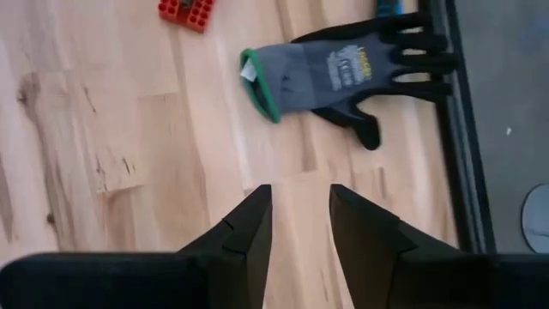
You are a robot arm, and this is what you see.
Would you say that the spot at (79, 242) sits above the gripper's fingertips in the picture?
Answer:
No.
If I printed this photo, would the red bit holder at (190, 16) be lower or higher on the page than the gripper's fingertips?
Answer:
The red bit holder at (190, 16) is higher in the photo.
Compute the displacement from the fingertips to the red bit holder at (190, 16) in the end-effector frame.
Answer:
The red bit holder is 3.6 inches to the left, 3.3 inches up and 7.7 inches forward.
